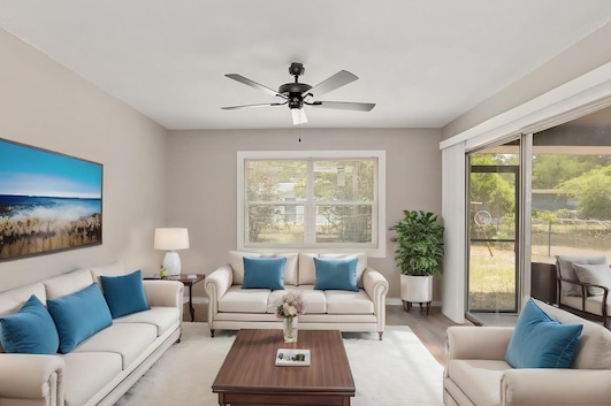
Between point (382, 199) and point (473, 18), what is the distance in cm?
358

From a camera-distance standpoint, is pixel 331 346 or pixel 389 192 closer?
pixel 331 346

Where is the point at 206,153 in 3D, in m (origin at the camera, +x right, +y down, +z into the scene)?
(-1.51, -0.75, 6.15)

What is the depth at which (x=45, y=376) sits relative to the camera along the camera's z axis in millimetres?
2002

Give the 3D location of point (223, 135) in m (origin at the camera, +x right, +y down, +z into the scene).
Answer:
(-1.25, -1.03, 6.15)

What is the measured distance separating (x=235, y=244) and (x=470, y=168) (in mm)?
3444

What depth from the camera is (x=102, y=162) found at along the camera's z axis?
418cm

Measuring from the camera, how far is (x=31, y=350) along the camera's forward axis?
93.0 inches

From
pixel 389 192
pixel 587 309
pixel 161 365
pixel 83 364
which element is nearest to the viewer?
pixel 83 364

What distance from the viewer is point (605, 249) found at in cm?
294

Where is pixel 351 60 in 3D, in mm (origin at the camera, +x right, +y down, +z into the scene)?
(375, -1172, 3379)

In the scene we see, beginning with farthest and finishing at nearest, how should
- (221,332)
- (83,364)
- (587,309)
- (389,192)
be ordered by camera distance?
(389,192) → (221,332) → (587,309) → (83,364)

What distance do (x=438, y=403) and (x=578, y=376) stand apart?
45.2 inches

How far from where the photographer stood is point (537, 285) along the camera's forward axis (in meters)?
3.76

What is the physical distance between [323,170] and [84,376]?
4454 mm

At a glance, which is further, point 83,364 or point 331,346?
point 331,346

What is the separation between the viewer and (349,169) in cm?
624

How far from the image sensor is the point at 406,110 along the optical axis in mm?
5078

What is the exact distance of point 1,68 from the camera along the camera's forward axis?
2.76 m

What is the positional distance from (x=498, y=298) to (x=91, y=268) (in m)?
4.26

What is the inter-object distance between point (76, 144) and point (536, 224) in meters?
4.28

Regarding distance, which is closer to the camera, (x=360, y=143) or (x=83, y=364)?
(x=83, y=364)

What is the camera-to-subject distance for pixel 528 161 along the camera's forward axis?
392 centimetres
